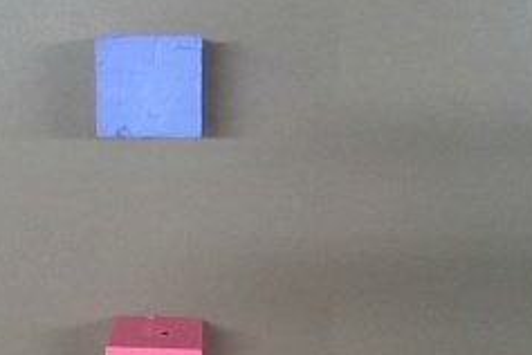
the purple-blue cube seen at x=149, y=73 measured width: 60 mm
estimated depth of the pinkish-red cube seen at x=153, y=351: 536 mm
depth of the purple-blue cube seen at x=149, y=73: 505 mm
